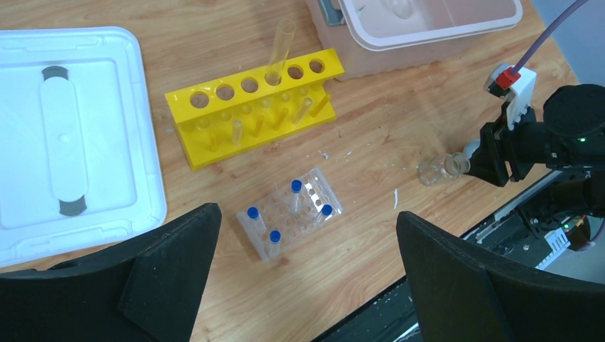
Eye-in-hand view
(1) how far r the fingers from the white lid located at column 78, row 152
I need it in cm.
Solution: 39.0 centimeters
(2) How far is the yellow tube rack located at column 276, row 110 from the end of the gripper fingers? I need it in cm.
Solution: 32.5 centimeters
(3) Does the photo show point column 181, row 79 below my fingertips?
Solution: no
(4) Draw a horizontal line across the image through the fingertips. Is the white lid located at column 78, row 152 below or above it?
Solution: above
